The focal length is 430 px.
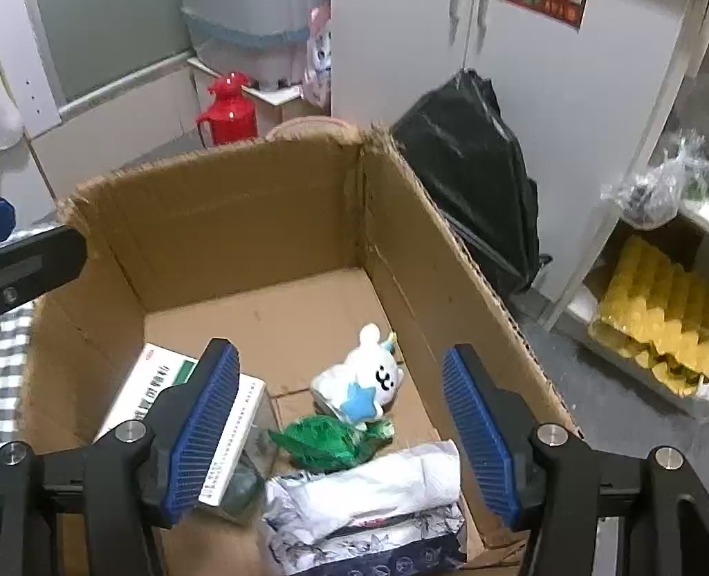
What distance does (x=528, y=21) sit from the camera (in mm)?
519

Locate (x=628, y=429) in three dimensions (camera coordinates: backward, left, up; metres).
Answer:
(-0.753, -0.589, -0.323)

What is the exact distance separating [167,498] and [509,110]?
2.416 feet

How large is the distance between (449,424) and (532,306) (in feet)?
2.292

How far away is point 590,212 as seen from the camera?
0.647m

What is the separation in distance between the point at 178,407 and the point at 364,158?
234 mm

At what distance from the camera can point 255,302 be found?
14.43 inches

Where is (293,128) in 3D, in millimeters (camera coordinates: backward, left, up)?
(-974, 147, 383)

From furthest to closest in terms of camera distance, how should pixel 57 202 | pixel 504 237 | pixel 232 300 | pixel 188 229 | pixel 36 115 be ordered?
pixel 57 202 → pixel 36 115 → pixel 504 237 → pixel 232 300 → pixel 188 229

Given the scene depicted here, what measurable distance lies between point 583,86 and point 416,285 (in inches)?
19.17

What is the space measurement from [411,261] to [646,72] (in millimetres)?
484

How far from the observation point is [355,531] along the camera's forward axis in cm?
22.2

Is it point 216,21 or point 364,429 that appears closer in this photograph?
point 364,429

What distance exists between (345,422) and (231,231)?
0.532 feet

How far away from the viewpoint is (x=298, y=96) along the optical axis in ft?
3.227

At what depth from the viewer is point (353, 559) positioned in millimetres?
218

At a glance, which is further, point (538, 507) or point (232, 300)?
point (232, 300)

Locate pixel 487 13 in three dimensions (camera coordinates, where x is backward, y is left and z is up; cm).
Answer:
(-56.0, -21.9, 43.3)

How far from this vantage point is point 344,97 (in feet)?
3.055

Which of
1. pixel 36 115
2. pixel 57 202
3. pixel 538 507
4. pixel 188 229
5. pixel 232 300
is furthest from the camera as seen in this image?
pixel 57 202

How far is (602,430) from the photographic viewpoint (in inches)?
29.93

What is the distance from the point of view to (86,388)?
21.5 centimetres
